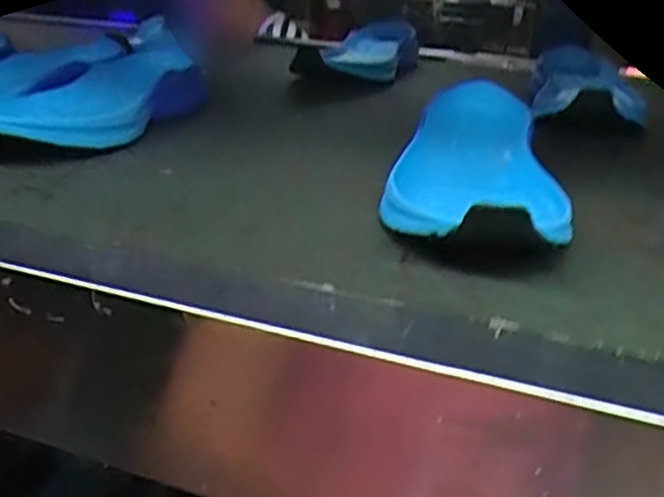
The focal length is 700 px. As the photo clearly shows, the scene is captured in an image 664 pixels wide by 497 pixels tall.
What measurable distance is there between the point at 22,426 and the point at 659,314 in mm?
721

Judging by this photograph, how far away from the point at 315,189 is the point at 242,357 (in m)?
0.274

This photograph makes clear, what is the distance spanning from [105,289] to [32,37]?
0.291 metres

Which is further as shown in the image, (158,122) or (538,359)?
(158,122)

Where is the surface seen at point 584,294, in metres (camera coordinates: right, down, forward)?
(0.115, 0.021, 0.321)

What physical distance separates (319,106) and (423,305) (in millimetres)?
481

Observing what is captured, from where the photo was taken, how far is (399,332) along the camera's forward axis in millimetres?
269

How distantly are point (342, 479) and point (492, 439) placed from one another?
0.440m

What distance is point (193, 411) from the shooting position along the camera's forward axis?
0.597 metres

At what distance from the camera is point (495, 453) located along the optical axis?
25.1 centimetres

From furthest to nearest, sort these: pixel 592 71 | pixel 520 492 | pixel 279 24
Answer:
pixel 279 24, pixel 592 71, pixel 520 492

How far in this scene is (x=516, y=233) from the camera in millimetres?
309

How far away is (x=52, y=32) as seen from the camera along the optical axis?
0.544 meters

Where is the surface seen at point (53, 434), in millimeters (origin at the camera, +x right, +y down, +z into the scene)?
(-317, 212, 804)

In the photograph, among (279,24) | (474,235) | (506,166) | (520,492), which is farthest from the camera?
(279,24)

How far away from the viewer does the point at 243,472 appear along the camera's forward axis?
2.160 feet

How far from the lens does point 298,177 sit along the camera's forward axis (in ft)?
2.520

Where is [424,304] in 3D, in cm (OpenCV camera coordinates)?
(3.9, 2.3, 29.4)

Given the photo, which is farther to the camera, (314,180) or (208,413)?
(314,180)

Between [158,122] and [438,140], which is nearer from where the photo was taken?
[438,140]

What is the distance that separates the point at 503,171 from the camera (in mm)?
424

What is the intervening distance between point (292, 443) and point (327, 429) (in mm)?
36

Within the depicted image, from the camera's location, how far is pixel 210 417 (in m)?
0.604
